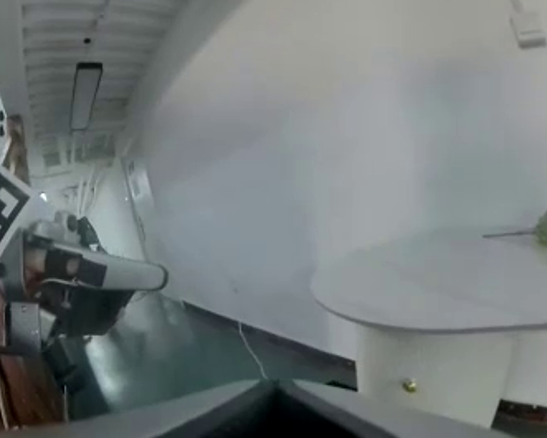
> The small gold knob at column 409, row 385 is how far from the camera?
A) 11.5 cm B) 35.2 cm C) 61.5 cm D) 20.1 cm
B
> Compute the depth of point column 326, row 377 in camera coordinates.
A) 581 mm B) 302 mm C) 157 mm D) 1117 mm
D
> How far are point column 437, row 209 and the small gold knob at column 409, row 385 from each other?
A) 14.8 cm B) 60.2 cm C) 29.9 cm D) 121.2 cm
B
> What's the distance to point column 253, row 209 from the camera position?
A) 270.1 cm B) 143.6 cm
B
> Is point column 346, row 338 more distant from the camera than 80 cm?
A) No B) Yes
B
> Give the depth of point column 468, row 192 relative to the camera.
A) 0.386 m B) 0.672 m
B
